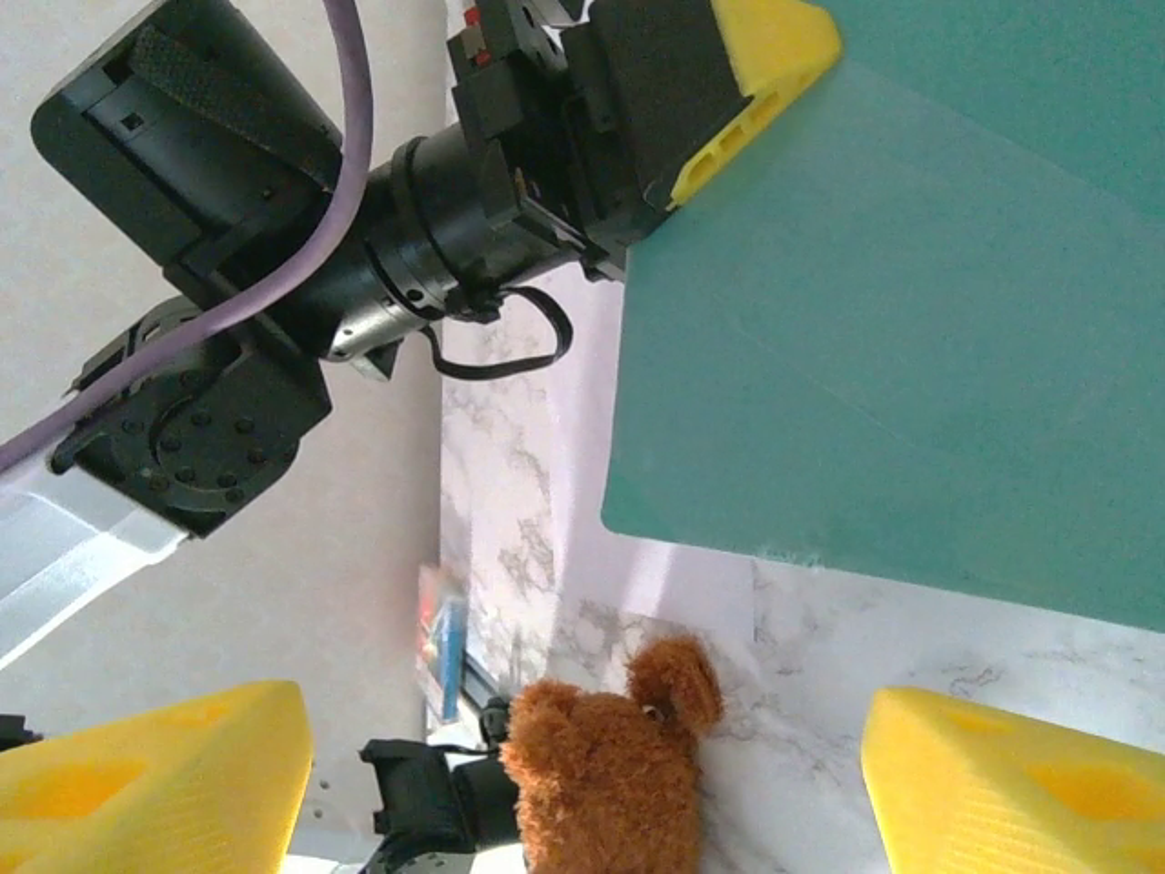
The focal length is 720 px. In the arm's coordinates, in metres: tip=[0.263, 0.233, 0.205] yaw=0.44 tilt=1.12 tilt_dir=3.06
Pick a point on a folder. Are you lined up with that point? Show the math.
Folder: pixel (874, 328)
Where the gripper would land if it went straight down: (1146, 610)
Error right in the picture ≈ -0.046 m
Error up in the picture ≈ 0.070 m
Picture right, in the arm's axes = (cos(yaw), sin(yaw)) = (cos(0.44), sin(0.44)) = (0.905, 0.426)
Picture up, in the arm's axes = (-sin(yaw), cos(yaw)) = (-0.426, 0.905)
Move = error right * picture right + error up * picture up = -0.046 * (0.905, 0.426) + 0.070 * (-0.426, 0.905) = (-0.071, 0.044) m
New position = tip + move = (0.263, 0.233) + (-0.071, 0.044) = (0.192, 0.277) m
Distance to move = sqrt((-0.071)^2 + 0.044^2) = 0.084 m
Lined up (within 0.02 m)? 0.084 >= 0.02, so no
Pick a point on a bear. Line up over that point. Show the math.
Bear: pixel (610, 774)
Where the gripper would land if it went straight down: (1146, 610)
Error right in the picture ≈ -0.214 m
Error up in the picture ≈ -0.112 m
Picture right, in the arm's axes = (cos(yaw), sin(yaw)) = (cos(0.44), sin(0.44)) = (0.905, 0.426)
Picture up, in the arm's axes = (-sin(yaw), cos(yaw)) = (-0.426, 0.905)
Move = error right * picture right + error up * picture up = -0.214 * (0.905, 0.426) + (-0.112) * (-0.426, 0.905) = (-0.146, -0.193) m
New position = tip + move = (0.263, 0.233) + (-0.146, -0.193) = (0.117, 0.040) m
Distance to move = sqrt((-0.146)^2 + (-0.193)^2) = 0.242 m
Lined up before the move (within 0.02 m)? 0.242 >= 0.02, so no
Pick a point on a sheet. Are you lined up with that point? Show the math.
Sheet: pixel (681, 592)
Where the gripper would land if it went straight down: (1146, 610)
Error right in the picture ≈ -0.237 m
Error up in the picture ≈ -0.034 m (measured in the arm's xy plane; from this camera angle, the point appears above the landing spot)
Picture right, in the arm's axes = (cos(yaw), sin(yaw)) = (cos(0.44), sin(0.44)) = (0.905, 0.426)
Picture up, in the arm's axes = (-sin(yaw), cos(yaw)) = (-0.426, 0.905)
Move = error right * picture right + error up * picture up = -0.237 * (0.905, 0.426) + (-0.034) * (-0.426, 0.905) = (-0.200, -0.132) m
New position = tip + move = (0.263, 0.233) + (-0.200, -0.132) = (0.063, 0.101) m
Distance to move = sqrt((-0.200)^2 + (-0.132)^2) = 0.240 m
Lined up (within 0.02 m)? 0.240 >= 0.02, so no
